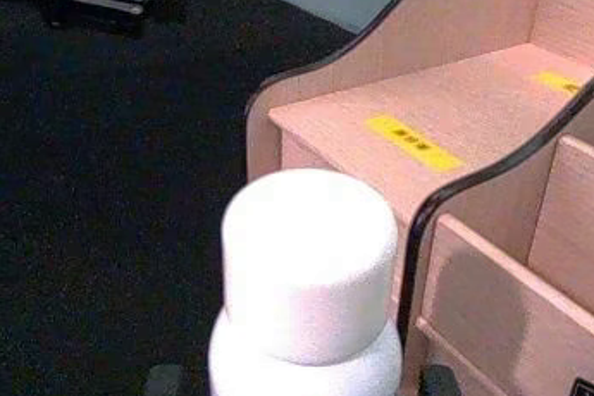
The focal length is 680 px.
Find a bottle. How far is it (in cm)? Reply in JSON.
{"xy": [305, 345], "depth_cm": 13.9}
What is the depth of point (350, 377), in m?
0.138
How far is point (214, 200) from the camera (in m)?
0.396
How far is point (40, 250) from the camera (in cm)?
35.4
